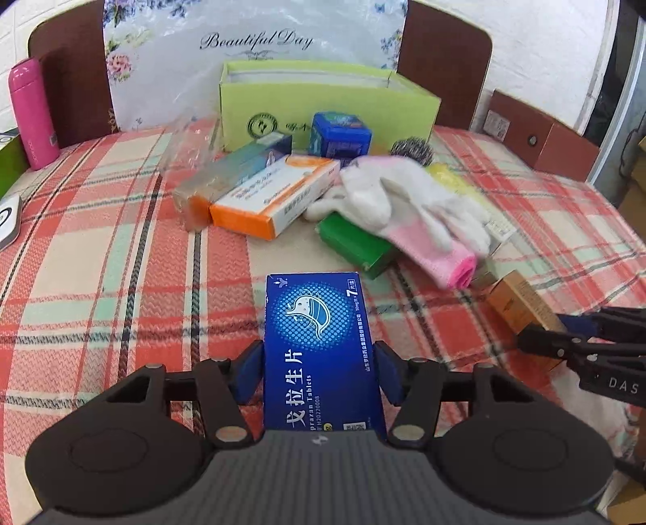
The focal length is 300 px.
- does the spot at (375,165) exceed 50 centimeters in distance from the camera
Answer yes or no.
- no
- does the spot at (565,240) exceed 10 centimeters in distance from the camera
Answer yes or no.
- yes
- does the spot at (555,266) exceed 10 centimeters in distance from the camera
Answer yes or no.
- yes
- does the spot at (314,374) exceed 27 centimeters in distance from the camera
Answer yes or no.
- no
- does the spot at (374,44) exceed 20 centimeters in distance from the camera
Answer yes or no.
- yes
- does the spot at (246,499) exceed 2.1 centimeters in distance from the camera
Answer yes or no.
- yes
